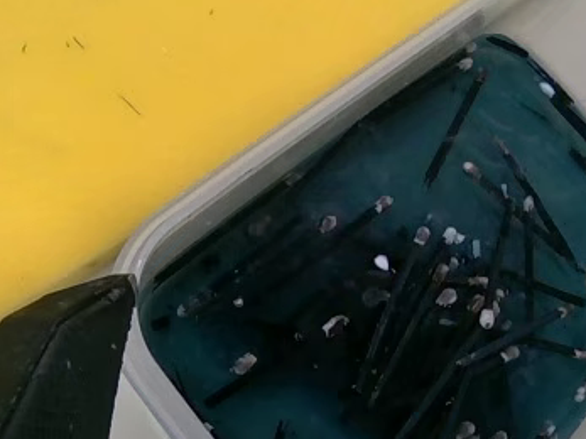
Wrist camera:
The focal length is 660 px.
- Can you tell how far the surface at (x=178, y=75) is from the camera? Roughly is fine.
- I'd say 8 inches.
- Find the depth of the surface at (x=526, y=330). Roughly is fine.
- Approximately 8 inches.
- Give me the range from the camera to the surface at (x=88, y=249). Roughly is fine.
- The camera is 7 inches from the surface at (x=88, y=249).
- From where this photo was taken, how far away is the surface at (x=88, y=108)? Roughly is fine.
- Around 7 inches.
